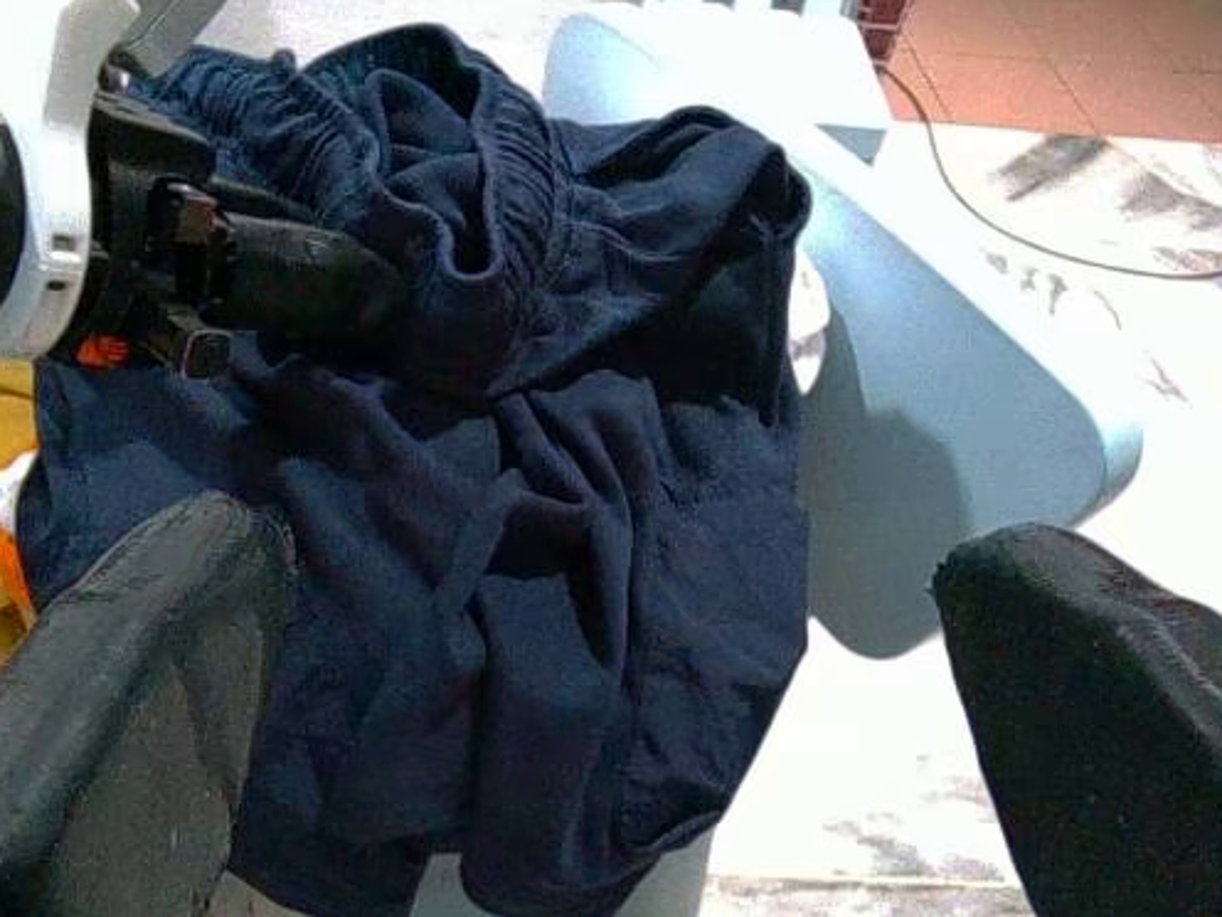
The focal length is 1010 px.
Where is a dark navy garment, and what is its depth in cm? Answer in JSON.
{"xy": [545, 644], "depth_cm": 28.2}
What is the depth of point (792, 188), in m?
0.345
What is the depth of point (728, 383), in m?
0.352
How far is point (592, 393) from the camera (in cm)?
31.9
